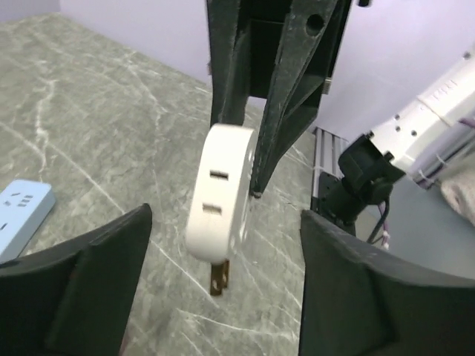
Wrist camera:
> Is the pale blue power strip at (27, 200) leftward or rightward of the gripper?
left
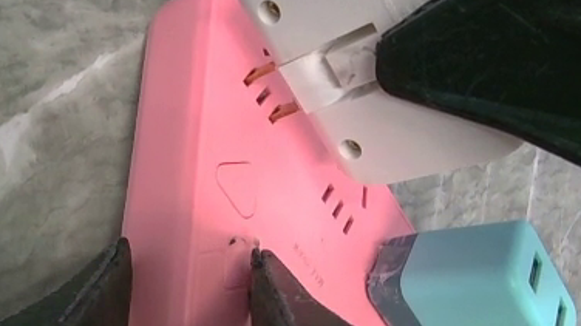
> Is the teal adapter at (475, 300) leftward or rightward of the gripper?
right
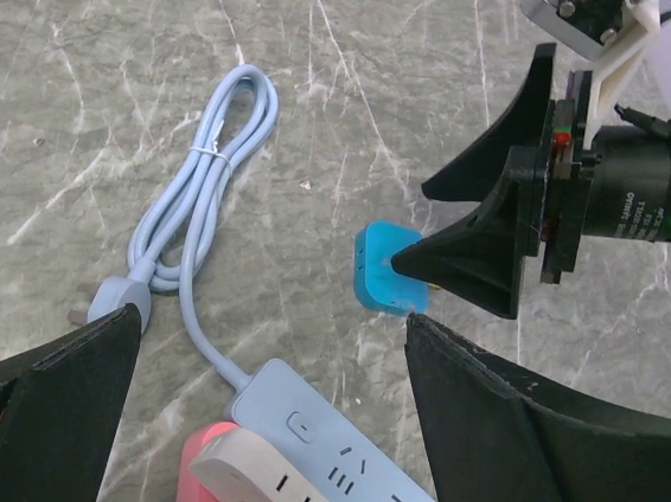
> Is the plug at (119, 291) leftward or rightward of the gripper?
left
